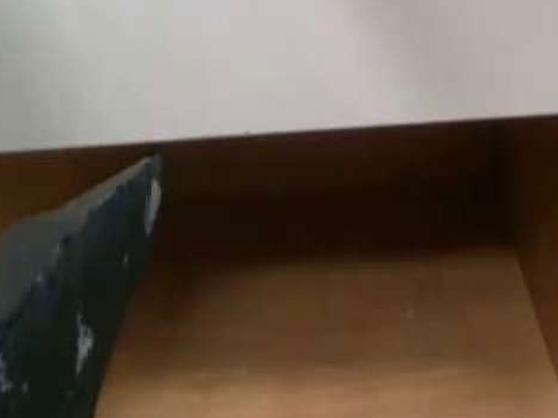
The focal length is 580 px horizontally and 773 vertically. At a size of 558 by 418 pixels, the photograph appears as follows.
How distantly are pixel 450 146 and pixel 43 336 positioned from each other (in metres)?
0.567

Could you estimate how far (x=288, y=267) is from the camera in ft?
1.831

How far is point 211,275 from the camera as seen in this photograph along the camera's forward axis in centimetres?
56.6

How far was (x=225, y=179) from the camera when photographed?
0.652 meters

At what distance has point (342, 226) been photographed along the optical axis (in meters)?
0.589

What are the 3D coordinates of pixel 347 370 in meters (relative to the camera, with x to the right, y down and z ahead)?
(0.056, 0.097, 0.464)

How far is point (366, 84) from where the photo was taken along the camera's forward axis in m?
0.266

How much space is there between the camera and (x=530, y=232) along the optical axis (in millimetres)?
475

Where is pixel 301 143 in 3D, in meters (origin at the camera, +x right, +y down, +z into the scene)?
(0.025, -0.054, 0.628)

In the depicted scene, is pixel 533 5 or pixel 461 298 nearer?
pixel 533 5

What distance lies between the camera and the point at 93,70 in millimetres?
277

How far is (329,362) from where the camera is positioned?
47.2cm

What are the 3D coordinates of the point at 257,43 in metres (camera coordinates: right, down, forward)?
(-0.009, -0.057, 0.263)

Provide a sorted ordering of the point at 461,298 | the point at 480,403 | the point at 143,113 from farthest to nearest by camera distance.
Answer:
the point at 461,298, the point at 480,403, the point at 143,113

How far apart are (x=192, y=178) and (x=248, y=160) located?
0.214 ft

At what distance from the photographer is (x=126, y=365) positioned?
1.653ft

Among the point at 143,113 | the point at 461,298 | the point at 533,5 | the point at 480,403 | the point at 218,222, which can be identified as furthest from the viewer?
the point at 218,222

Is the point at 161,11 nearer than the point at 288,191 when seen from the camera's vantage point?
Yes

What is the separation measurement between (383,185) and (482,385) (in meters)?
0.234

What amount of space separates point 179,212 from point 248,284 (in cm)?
13.4

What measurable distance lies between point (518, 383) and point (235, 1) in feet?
1.029

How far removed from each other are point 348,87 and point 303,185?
37.7 centimetres
